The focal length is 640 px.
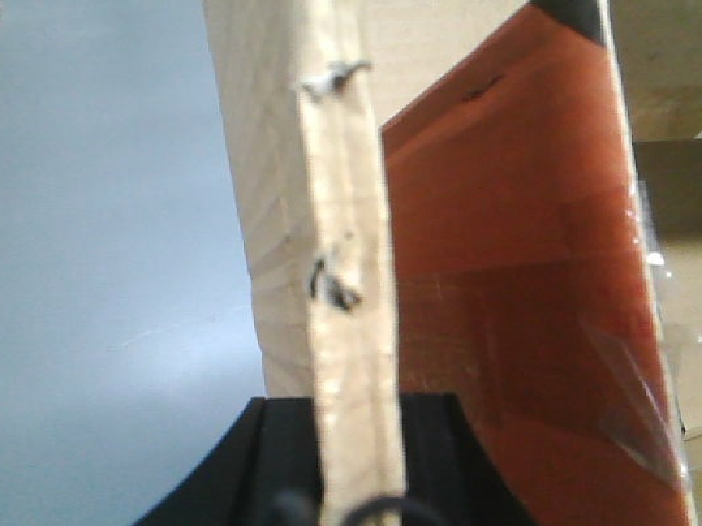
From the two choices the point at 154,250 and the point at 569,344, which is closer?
the point at 569,344

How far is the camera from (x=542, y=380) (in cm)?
18.9

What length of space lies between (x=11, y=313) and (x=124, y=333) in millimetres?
201

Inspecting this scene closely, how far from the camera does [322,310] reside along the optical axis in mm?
97

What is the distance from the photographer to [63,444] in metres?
1.12

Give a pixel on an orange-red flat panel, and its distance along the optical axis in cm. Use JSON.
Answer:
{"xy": [526, 332], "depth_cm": 18.9}

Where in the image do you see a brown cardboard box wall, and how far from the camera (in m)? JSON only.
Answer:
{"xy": [337, 205], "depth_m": 0.099}

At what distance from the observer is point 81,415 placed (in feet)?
3.68

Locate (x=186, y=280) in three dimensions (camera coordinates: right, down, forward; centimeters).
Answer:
(-30.6, 3.3, 119.7)

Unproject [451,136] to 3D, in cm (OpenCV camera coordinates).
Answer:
(3.2, -4.1, 20.8)

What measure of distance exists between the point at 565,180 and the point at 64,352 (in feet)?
3.65

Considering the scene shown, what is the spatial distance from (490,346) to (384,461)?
0.13 metres

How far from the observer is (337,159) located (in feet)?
0.33

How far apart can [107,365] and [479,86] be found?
42.20 inches

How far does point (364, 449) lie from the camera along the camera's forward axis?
92 millimetres

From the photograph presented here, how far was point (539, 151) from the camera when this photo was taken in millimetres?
163

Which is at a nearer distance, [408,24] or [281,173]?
[281,173]

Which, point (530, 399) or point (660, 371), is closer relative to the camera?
point (660, 371)

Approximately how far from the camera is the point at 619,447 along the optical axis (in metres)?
0.16
